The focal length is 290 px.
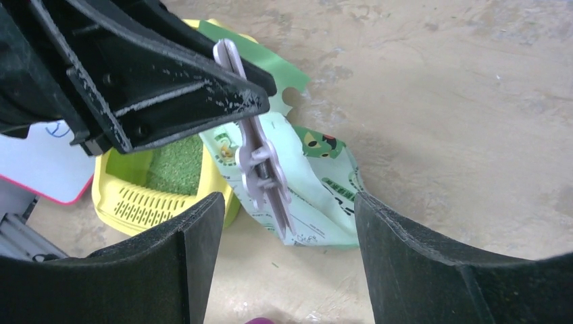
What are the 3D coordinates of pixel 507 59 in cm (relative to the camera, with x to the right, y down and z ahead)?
(32.4, -16.2, 43.6)

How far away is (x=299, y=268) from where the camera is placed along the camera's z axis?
44.7 cm

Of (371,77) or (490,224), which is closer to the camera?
(490,224)

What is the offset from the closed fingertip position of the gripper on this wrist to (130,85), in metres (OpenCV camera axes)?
(-0.085, -0.059, 0.006)

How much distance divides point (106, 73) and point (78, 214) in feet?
2.031

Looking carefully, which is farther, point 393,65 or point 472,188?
point 393,65

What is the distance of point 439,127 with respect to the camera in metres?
0.440

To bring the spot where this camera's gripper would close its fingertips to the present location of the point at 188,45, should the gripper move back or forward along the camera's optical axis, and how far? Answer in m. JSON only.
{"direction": "forward", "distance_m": 0.020}

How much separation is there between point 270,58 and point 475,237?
1.138 feet

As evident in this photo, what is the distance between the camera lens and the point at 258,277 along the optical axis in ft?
1.521

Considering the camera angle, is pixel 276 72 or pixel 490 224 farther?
pixel 490 224

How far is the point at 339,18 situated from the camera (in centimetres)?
55.1

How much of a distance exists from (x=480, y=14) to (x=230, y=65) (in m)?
0.495

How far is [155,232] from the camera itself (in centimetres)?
9.3

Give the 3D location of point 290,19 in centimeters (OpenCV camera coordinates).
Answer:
(-0.2, -29.6, 58.8)

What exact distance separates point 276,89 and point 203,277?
0.385ft

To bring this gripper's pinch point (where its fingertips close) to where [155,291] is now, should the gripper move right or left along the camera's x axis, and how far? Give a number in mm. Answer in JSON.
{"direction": "left", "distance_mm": 33}

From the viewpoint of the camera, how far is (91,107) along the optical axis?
147 mm

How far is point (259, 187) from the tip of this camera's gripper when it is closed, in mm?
45

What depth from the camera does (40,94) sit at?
0.156m

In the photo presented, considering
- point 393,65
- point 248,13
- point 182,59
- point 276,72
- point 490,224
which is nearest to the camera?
point 182,59

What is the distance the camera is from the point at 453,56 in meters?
0.463

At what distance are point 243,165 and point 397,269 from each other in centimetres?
11.1

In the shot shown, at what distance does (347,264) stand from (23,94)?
397 mm

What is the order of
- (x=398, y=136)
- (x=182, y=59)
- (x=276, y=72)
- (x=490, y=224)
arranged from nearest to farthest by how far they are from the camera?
(x=182, y=59) → (x=276, y=72) → (x=490, y=224) → (x=398, y=136)

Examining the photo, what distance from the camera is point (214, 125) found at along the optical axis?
164mm

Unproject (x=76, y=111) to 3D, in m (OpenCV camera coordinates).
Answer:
(-0.110, -0.028, 0.148)
